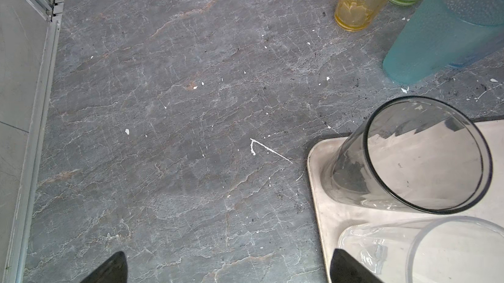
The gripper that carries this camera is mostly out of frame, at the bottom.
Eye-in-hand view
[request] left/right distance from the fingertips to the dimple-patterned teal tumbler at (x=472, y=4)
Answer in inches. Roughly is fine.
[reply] I'd say 10 inches right.
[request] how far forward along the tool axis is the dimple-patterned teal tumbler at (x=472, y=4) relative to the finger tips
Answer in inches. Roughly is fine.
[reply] I'd say 7 inches.
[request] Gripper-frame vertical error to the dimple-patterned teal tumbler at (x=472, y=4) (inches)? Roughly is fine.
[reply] Estimate: 5 inches up.
